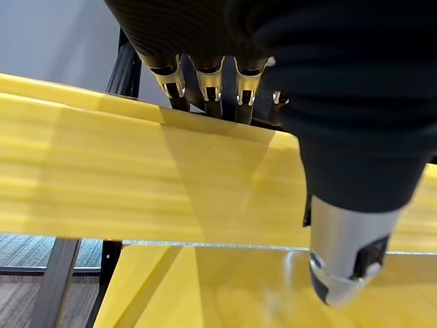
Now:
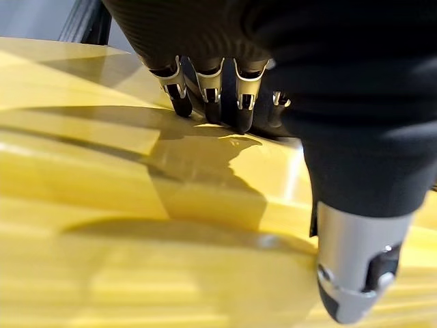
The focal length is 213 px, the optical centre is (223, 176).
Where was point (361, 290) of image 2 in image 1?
on the gripper
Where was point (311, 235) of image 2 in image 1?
on the gripper
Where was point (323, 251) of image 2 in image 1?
on the gripper
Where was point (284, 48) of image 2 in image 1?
on the gripper
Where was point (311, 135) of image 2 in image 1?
on the gripper
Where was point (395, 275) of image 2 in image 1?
on the gripper
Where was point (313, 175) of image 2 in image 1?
on the gripper
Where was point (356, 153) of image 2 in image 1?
on the gripper
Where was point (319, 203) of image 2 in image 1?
on the gripper
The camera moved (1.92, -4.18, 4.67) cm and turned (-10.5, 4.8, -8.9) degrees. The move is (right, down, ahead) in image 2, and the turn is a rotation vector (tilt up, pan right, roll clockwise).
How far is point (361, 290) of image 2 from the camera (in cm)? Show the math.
Same point in image 1: it moves with the camera, so can't triangulate
Depth ≈ 7.5 cm
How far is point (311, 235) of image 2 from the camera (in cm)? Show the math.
Same point in image 1: it moves with the camera, so can't triangulate
Depth ≈ 8.6 cm
